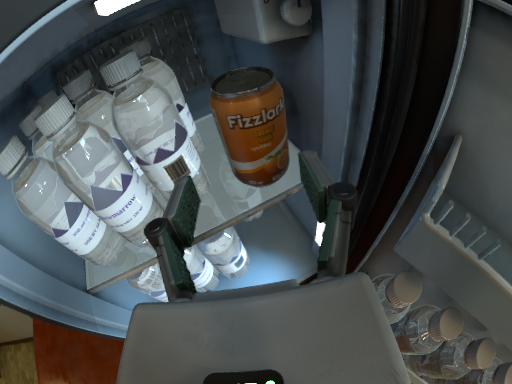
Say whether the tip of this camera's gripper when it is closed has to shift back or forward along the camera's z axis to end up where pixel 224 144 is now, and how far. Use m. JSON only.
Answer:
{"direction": "forward", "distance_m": 0.049}

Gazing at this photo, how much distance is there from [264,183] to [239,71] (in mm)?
113

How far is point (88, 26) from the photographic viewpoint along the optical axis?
109 millimetres

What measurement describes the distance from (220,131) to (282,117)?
56 mm

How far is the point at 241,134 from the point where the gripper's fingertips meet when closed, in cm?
4.8

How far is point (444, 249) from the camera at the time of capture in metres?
0.07

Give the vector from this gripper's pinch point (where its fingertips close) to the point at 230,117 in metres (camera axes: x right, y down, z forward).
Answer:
(-0.014, -0.052, 0.012)

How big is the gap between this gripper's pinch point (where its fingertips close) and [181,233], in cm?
5.8

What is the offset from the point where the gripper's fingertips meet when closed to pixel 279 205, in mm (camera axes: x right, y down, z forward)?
(54, 33, 297)

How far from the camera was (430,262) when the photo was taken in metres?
0.08

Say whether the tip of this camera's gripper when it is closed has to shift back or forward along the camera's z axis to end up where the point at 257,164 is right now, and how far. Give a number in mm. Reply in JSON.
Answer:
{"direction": "forward", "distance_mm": 51}

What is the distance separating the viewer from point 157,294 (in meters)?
0.29

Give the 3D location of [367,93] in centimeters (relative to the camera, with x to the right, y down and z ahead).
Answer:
(7.5, -6.6, 12.9)

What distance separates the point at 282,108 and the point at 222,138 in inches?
2.38

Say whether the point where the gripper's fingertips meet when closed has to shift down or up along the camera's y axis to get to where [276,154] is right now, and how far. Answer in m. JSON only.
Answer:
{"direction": "up", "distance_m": 0.029}

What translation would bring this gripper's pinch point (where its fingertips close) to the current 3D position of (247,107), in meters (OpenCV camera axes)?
(0.000, -0.058, 0.005)

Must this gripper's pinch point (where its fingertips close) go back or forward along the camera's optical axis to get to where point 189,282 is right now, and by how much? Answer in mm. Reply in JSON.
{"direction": "back", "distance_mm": 64}

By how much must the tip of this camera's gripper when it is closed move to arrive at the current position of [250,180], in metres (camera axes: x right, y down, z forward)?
(0.001, -0.006, 0.071)

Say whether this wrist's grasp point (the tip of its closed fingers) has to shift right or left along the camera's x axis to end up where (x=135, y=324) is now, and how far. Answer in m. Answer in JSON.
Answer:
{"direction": "left", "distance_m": 0.031}

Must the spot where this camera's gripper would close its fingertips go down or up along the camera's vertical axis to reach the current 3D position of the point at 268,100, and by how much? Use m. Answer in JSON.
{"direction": "up", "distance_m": 0.065}
